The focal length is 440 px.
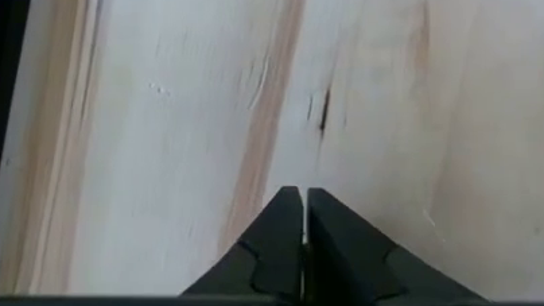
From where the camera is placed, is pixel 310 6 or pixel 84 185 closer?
pixel 310 6

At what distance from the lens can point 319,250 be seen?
3.45 inches

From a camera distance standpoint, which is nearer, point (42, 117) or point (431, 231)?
point (431, 231)

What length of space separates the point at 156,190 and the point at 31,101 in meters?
0.056

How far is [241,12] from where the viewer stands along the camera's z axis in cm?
12.3

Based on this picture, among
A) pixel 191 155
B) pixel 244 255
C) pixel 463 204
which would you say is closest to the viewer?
pixel 244 255

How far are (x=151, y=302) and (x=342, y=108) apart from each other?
0.286 ft

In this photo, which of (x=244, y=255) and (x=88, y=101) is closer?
(x=244, y=255)

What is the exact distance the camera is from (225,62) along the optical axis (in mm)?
124

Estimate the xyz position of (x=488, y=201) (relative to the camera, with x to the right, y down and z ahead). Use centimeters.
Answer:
(5.2, 1.2, 10.5)

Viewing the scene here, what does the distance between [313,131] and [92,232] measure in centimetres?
7.7

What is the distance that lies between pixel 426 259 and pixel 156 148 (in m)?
0.081

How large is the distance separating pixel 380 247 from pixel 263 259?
2.0 centimetres

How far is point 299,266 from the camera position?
0.071m

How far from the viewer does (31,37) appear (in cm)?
14.4

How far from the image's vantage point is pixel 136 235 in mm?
133

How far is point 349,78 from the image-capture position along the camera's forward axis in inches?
4.50

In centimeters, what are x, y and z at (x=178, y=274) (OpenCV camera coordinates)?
(-2.7, 3.6, 12.9)

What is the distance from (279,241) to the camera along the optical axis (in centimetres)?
7.6

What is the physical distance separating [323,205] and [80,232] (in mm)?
86

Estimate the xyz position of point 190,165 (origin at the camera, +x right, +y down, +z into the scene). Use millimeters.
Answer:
(-24, 3, 127)

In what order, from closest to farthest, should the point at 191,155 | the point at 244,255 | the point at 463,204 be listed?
the point at 244,255, the point at 463,204, the point at 191,155

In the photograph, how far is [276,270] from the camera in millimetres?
67
